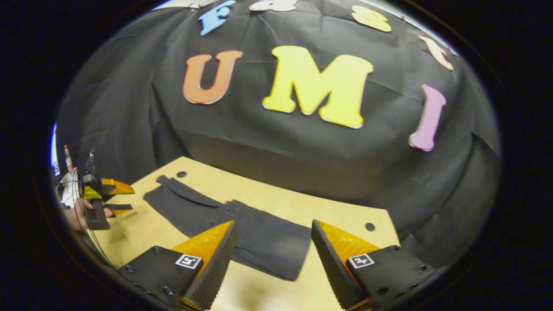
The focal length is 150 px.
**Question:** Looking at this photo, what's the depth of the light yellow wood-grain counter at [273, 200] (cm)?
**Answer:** approximately 55.0 cm

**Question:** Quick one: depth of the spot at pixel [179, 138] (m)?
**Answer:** approximately 0.627 m

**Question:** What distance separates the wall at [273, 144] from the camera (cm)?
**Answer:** approximately 55.4 cm

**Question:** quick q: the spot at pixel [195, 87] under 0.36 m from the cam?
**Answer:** no

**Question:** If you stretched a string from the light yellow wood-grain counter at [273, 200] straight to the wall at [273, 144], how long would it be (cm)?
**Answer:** approximately 24.2 cm

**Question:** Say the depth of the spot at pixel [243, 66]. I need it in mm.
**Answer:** approximately 466 mm

